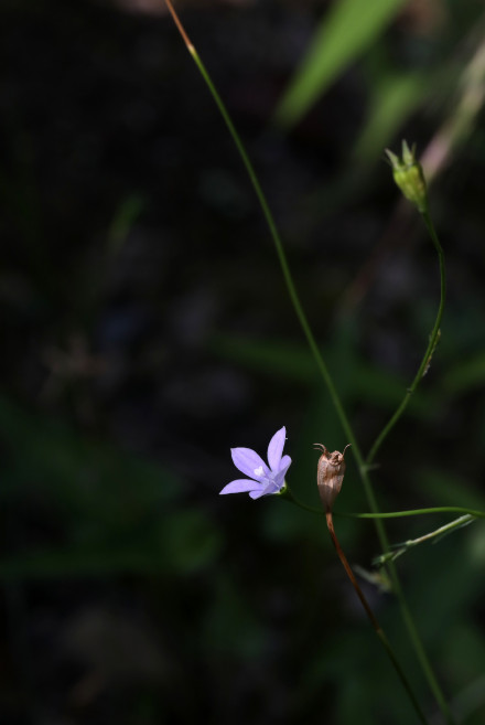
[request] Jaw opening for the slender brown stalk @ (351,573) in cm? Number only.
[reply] 0.1
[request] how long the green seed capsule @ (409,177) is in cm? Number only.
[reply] 1.1
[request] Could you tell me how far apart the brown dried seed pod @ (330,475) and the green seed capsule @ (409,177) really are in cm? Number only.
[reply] 4.8
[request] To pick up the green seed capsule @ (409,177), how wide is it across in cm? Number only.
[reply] 0.4
